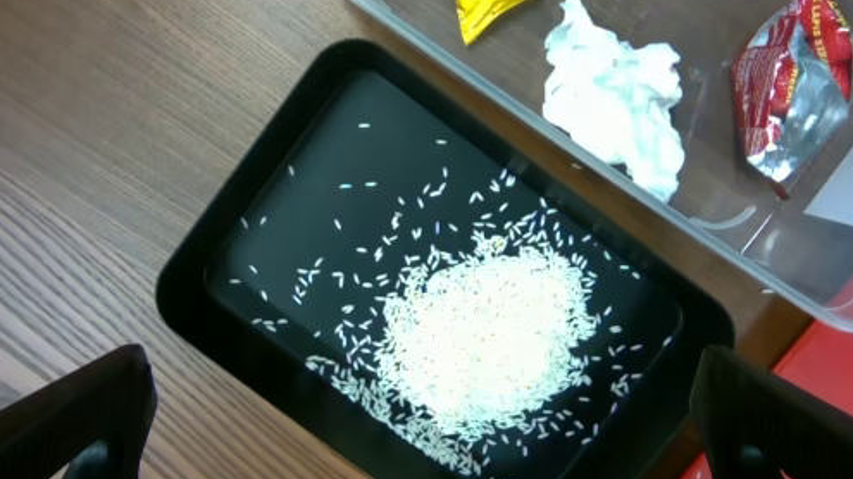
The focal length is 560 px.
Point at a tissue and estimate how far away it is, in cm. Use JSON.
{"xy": [612, 83], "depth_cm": 29.5}
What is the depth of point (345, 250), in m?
0.333
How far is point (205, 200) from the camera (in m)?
0.335
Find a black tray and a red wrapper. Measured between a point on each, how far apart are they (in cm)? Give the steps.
Black tray: pixel (364, 126), depth ≈ 33.0 cm
Red wrapper: pixel (793, 64), depth ≈ 27.7 cm
Difference in the image plane ≈ 22.2 cm
Depth difference = 33.0 − 27.7 = 5.3 cm
Distance = √(difference in the image plane² + depth difference²) = √(22.2² + 5.3²) = 22.8 cm
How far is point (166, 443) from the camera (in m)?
0.341
